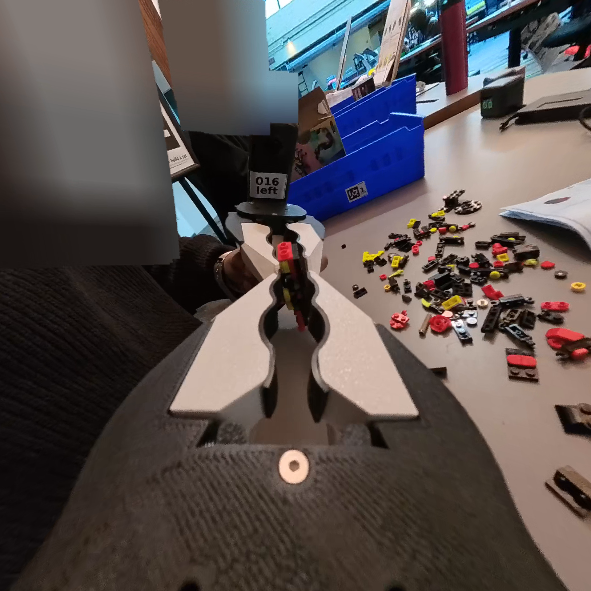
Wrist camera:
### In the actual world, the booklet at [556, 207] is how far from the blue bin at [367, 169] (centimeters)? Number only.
29.8

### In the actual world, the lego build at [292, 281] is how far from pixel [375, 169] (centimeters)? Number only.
44.2

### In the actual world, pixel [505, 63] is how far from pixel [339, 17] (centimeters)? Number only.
329.7

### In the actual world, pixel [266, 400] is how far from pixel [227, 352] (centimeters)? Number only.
2.0

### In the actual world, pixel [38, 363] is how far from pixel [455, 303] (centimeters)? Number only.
32.7

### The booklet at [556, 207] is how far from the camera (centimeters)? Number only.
25.7

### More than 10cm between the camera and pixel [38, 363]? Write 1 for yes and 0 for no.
1

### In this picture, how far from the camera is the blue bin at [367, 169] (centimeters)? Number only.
47.8

